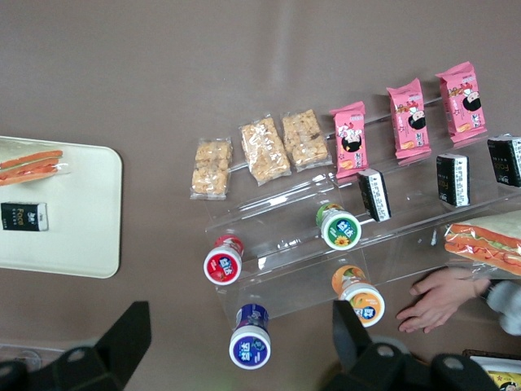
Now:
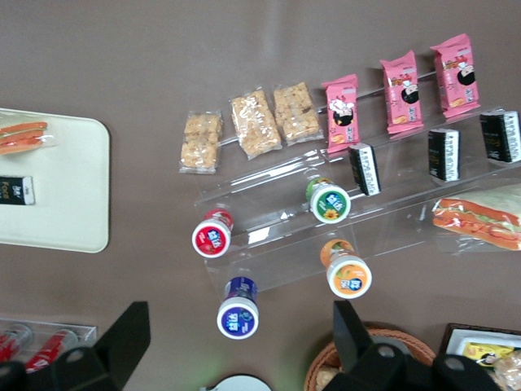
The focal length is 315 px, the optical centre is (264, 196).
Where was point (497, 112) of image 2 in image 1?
[505, 137]
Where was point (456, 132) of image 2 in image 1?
[464, 158]
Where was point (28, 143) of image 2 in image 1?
[44, 171]
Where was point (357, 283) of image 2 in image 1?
[371, 311]
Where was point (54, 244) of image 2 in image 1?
[66, 270]
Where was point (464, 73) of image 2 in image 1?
[470, 99]
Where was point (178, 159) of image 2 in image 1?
[189, 185]
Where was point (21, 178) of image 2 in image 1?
[36, 205]
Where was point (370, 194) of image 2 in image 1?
[381, 220]
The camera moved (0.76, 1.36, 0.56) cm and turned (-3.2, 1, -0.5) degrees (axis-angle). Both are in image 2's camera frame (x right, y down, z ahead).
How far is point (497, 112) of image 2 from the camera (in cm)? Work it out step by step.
Same point in image 1: (505, 137)
Lens distortion: small
Corrected for the turn = (505, 137) rotated by (3.2, -1, 0.5) degrees = (500, 122)
Shift in y = 122 - 112 = 10 px
Pixels from centre = 122 - 196 = -74 px
Depth = (focal length × move down - pixels from centre × move ahead) / shift = (315 × 1.36 - (-74) × 0.56) / 10 = (428.4 - (-41.44)) / 10 = 469.84 / 10 = 47.0 cm
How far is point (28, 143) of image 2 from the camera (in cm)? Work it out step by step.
Same point in image 1: (44, 171)
Lens distortion: small
Corrected for the turn = (44, 171) rotated by (3.2, -1, 0.5) degrees = (35, 151)
Shift in y = 151 - 143 = 8 px, too small to triangulate
Depth by eye ≈ 56.5 cm
